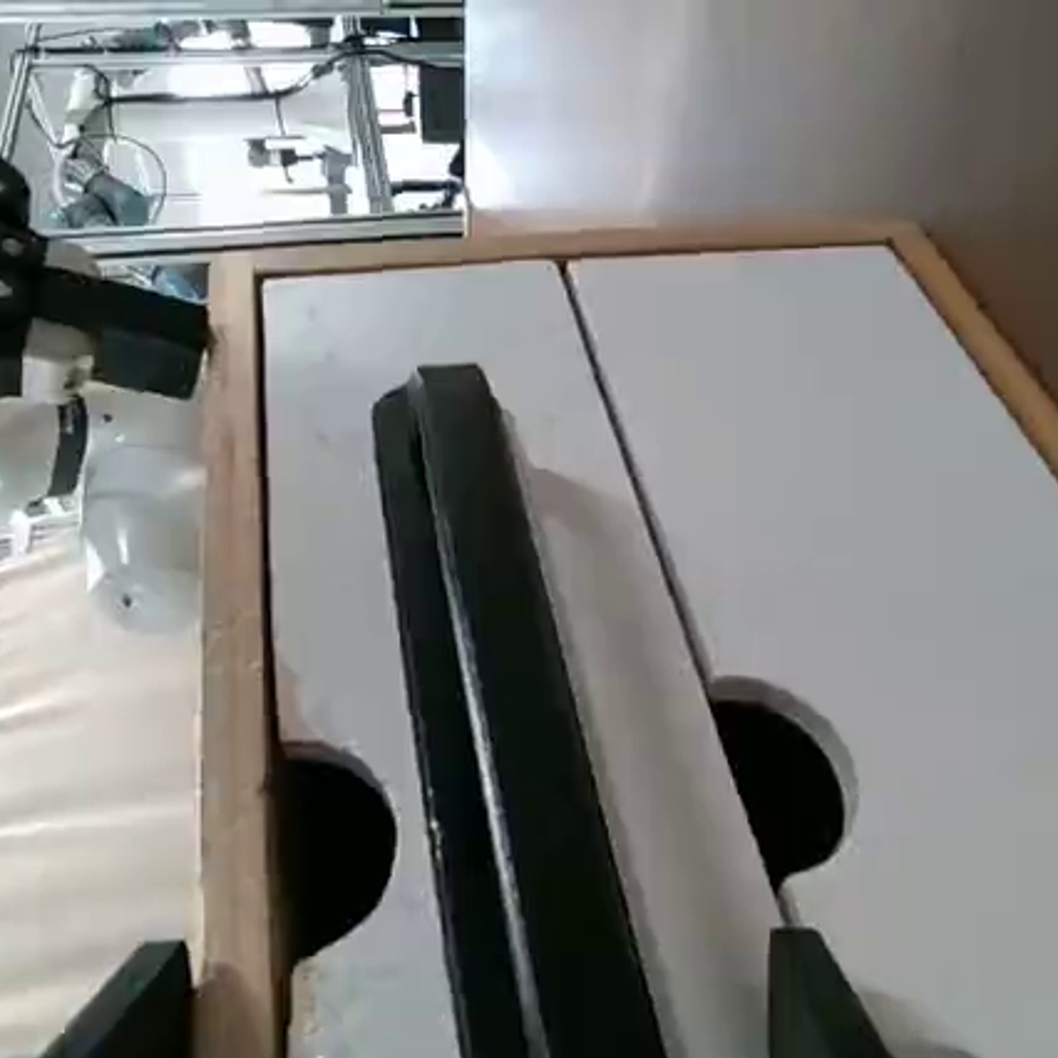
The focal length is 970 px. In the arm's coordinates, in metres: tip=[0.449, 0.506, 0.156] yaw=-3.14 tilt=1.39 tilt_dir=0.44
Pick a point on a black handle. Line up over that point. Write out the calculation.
Black handle: at (507, 820)
Spot straight below the gripper: (492, 937)
Error right in the picture: about 0.007 m
Error up in the picture: about 0.032 m
Picture right, in the arm's axes = (cos(yaw), sin(yaw)) = (cos(-3.14), sin(-3.14)) = (-1.000, -0.002)
Picture up, in the arm's axes = (-sin(yaw), cos(yaw)) = (0.002, -1.000)
Move = error right * picture right + error up * picture up = 0.007 * (-1.000, -0.002) + 0.032 * (0.002, -1.000) = (-0.007, -0.032) m
New position = tip + move = (0.449, 0.506) + (-0.007, -0.032) = (0.442, 0.474) m
Length of the move = sqrt((-0.007)^2 + (-0.032)^2) = 0.033 m
Lined up to begin with (within 0.02 m)? 0.033 >= 0.02, so no
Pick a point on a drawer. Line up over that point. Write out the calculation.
Drawer: at (331, 547)
Spot straight below the gripper: (492, 937)
Error right in the picture: about -0.081 m
Error up in the picture: about 0.031 m
Picture right, in the arm's axes = (cos(yaw), sin(yaw)) = (cos(-3.14), sin(-3.14)) = (-1.000, -0.002)
Picture up, in the arm's axes = (-sin(yaw), cos(yaw)) = (0.002, -1.000)
Move = error right * picture right + error up * picture up = -0.081 * (-1.000, -0.002) + 0.031 * (0.002, -1.000) = (0.081, -0.031) m
New position = tip + move = (0.449, 0.506) + (0.081, -0.031) = (0.530, 0.475) m
Length of the move = sqrt(0.081^2 + (-0.031)^2) = 0.087 m
Lined up to begin with (within 0.02 m)? 0.087 >= 0.02, so no
